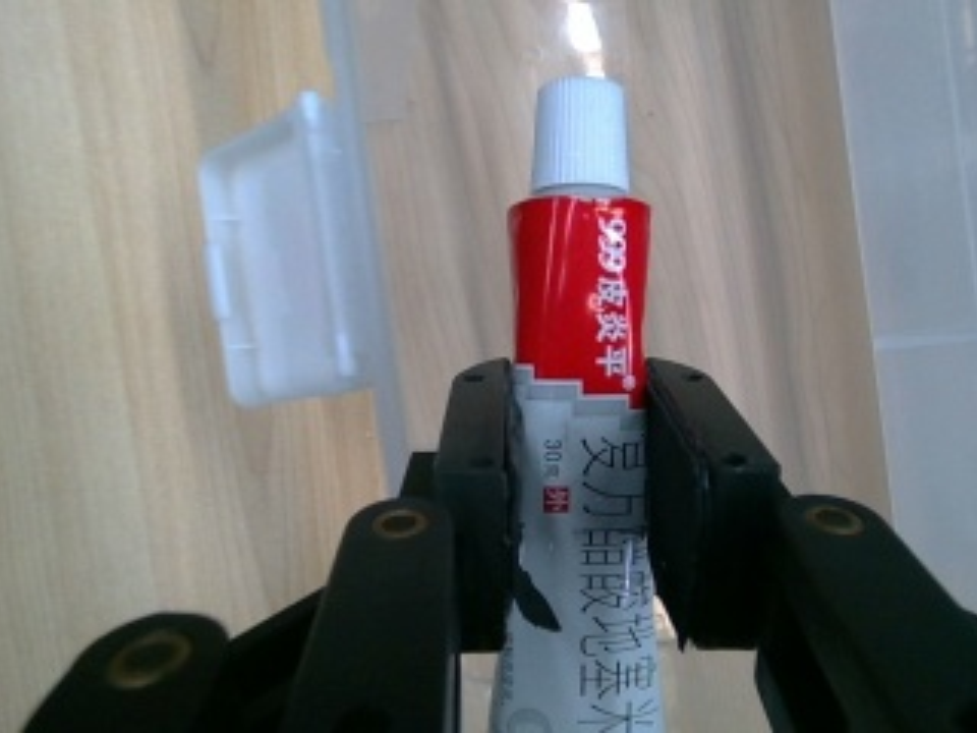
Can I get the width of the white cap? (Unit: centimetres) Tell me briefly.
Around 1.2 cm, I'd say.
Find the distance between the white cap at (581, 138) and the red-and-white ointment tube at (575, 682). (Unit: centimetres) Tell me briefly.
roughly 7.1 cm
